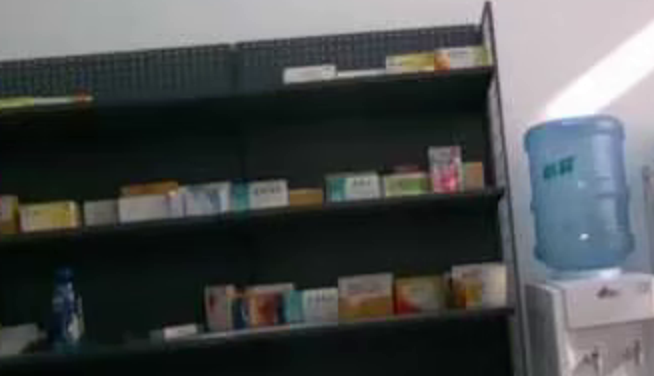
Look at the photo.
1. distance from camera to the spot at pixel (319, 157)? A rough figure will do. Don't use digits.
one hundred ninety-nine centimetres
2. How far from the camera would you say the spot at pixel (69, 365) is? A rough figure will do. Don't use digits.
one hundred ninety-seven centimetres
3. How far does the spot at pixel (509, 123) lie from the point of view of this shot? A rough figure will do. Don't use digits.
one hundred ninety-four centimetres
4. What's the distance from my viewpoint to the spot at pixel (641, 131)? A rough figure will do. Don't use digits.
one hundred eighty-eight centimetres
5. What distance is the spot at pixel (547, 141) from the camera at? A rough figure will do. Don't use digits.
one hundred sixty-three centimetres
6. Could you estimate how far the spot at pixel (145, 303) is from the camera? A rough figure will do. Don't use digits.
one hundred ninety-nine centimetres
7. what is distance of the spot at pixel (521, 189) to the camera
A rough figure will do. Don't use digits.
one hundred ninety centimetres
